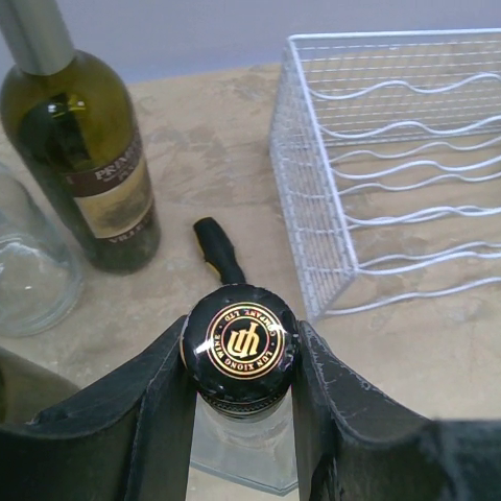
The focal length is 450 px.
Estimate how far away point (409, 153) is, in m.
0.502
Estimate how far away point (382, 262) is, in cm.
45.0
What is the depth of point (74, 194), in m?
0.280
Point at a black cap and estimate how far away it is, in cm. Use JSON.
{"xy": [240, 324], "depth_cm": 11.6}
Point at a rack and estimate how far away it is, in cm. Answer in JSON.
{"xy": [409, 110], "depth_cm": 46.8}
